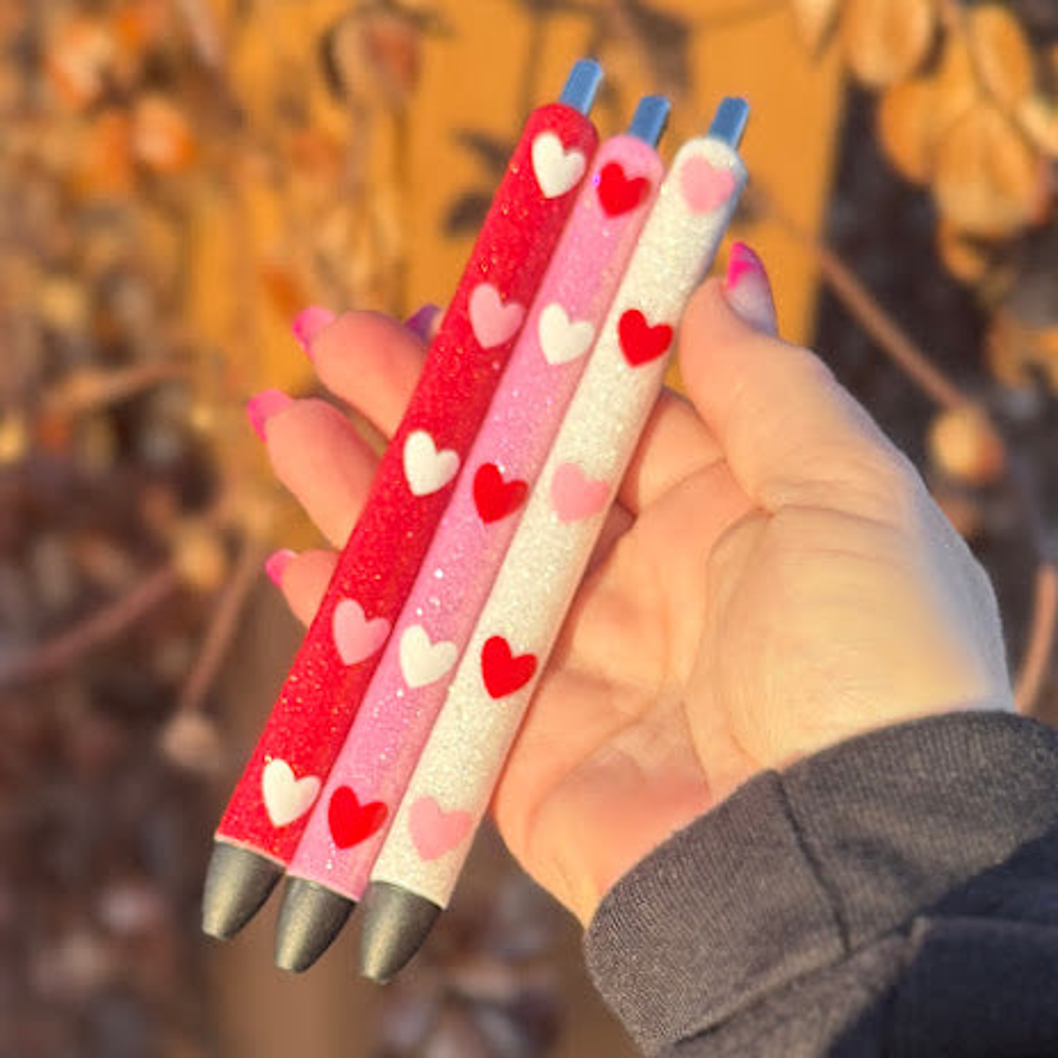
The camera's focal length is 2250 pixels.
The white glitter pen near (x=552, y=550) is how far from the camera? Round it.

about 33 centimetres

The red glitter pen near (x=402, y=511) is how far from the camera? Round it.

about 33 centimetres

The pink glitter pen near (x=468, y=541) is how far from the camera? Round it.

about 33 centimetres

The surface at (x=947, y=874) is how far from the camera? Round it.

about 29 centimetres

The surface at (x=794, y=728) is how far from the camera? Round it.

about 31 centimetres

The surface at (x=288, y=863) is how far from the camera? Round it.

about 33 centimetres

